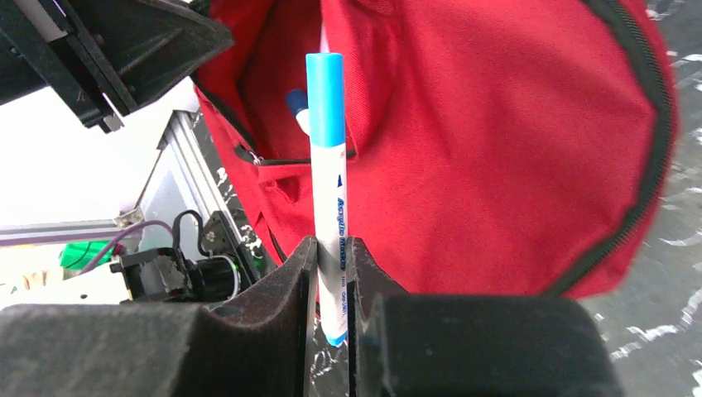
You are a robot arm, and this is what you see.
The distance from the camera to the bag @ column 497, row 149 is 0.207 metres.
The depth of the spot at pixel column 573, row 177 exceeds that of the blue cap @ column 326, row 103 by 0.054 metres.
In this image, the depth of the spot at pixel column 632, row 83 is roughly 0.150 metres.
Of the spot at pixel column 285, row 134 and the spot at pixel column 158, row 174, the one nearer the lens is the spot at pixel column 285, row 134.
